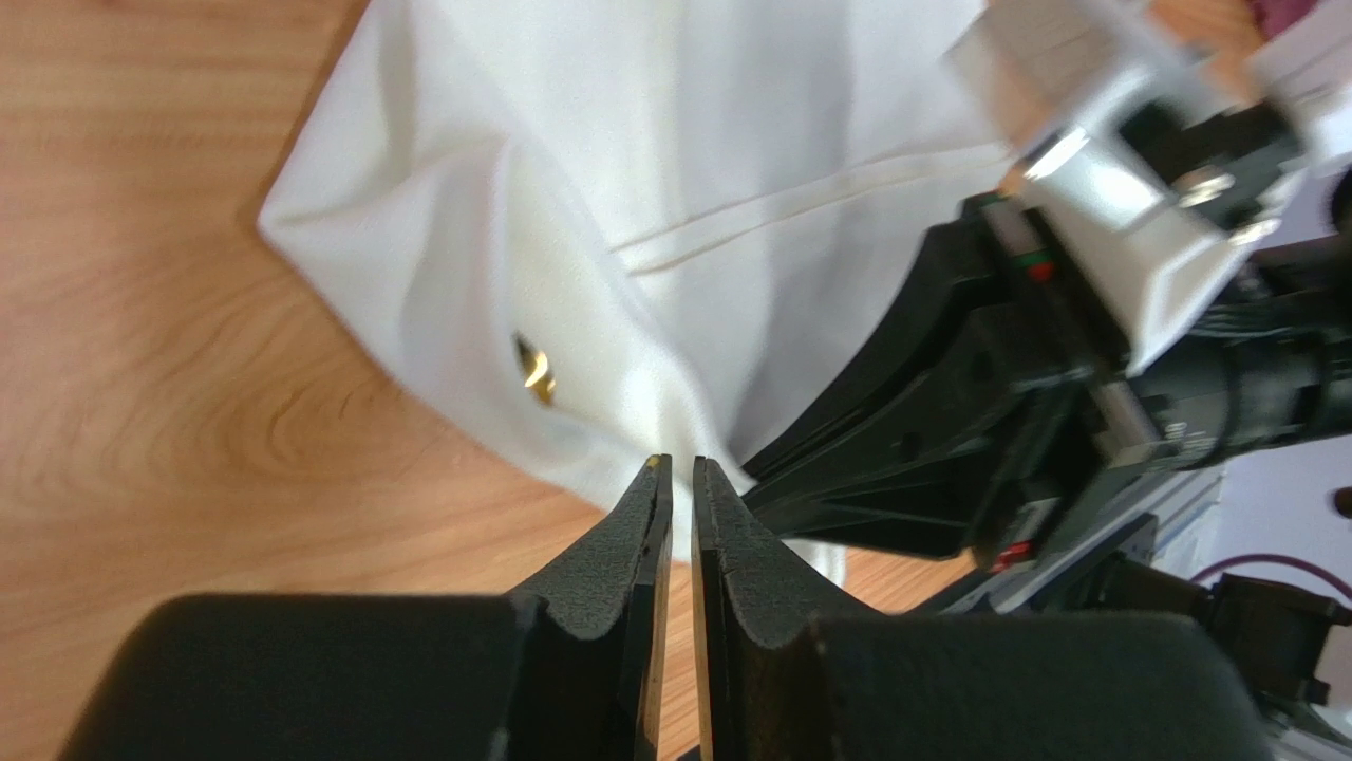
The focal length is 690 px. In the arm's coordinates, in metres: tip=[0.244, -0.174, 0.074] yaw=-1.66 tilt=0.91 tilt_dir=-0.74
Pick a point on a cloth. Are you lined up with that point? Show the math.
Cloth: pixel (640, 181)
Going straight down, the gripper lands at: (571, 426)
Error right in the picture ≈ 0.033 m
Error up in the picture ≈ 0.068 m
Picture right, in the arm's axes = (cos(yaw), sin(yaw)) = (cos(-1.66), sin(-1.66)) = (-0.089, -0.996)
Picture up, in the arm's axes = (-sin(yaw), cos(yaw)) = (0.996, -0.089)
Move = error right × picture right + error up × picture up = 0.033 × (-0.089, -0.996) + 0.068 × (0.996, -0.089) = (0.065, -0.039) m
Target = tip + move = (0.244, -0.174) + (0.065, -0.039) = (0.309, -0.213) m
Length of the move = √(0.065² + (-0.039)²) = 0.076 m
Lined up (within 0.02 m)? 0.076 ≥ 0.02, so no
